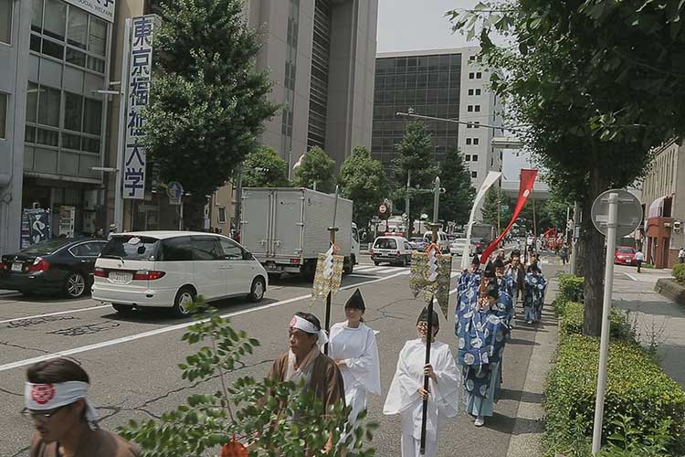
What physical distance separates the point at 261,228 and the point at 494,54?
12.7m

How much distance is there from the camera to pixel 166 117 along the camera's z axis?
19219mm

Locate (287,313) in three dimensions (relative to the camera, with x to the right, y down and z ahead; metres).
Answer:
(-1.28, 1.95, 13.68)

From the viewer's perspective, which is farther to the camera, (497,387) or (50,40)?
(50,40)

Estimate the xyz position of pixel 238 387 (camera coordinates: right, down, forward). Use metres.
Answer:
(-0.44, 0.67, 2.49)

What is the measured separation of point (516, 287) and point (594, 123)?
10.8 metres

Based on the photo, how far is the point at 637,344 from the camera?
789cm

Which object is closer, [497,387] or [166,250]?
[497,387]

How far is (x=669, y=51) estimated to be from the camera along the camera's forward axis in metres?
4.14

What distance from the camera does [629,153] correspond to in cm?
941

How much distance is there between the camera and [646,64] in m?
4.10

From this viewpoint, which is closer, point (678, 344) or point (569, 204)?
point (678, 344)

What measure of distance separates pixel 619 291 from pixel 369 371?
843 inches

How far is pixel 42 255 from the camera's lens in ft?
44.8

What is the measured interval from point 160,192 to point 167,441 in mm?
24319

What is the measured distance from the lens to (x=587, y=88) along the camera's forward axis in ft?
15.4

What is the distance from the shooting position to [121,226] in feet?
73.2

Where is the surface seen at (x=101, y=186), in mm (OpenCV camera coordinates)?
(-9844, -1700, 24188)

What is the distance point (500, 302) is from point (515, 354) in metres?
3.95

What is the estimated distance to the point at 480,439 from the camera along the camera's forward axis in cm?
621

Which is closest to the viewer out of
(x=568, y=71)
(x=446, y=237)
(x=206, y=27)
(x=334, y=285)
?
(x=568, y=71)

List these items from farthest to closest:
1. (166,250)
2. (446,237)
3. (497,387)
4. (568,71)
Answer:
(446,237)
(166,250)
(497,387)
(568,71)

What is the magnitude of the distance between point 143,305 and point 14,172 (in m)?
11.3
